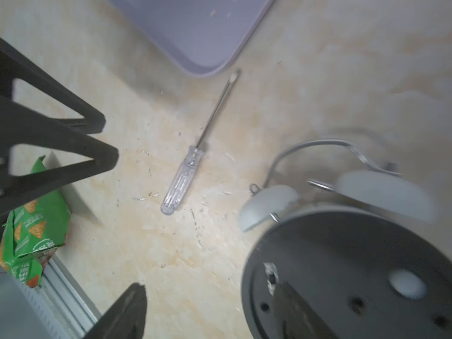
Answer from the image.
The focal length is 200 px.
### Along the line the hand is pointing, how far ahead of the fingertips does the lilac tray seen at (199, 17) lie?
15.5 cm more.

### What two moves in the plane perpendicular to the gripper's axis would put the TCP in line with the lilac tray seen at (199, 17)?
It's 1.1 cm left and 12.1 cm up.

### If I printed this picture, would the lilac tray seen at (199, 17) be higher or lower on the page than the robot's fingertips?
The lilac tray seen at (199, 17) is higher in the picture.

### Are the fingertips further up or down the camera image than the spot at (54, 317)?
The fingertips are further up in the camera image.

